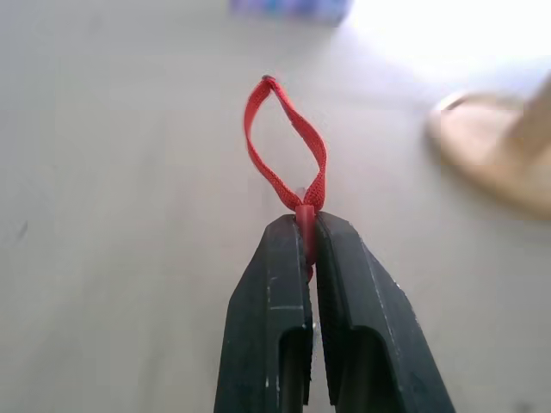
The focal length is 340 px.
- Depth check: which is nearer the camera, the surface at (x=516, y=206) or the surface at (x=529, y=125)?
1: the surface at (x=516, y=206)
2: the surface at (x=529, y=125)
- 1: the surface at (x=516, y=206)
- Depth check: which is nearer the camera, the surface at (x=290, y=256) or the surface at (x=129, y=323)?
1: the surface at (x=290, y=256)
2: the surface at (x=129, y=323)
- 1: the surface at (x=290, y=256)
- Depth check: which is nearer the camera, the surface at (x=146, y=359) or the surface at (x=441, y=150)?
1: the surface at (x=146, y=359)
2: the surface at (x=441, y=150)
- 1: the surface at (x=146, y=359)
- depth of the surface at (x=535, y=112)
1: 22cm
2: 41cm
- 1: 22cm
- How far are the surface at (x=290, y=256) and the surface at (x=535, y=112) from each other?
1: 24cm
2: 11cm
- 1: 24cm
- Length of the straight line joining the surface at (x=441, y=150) and the surface at (x=516, y=206)?
1: 8cm
2: 6cm
- 2: 6cm
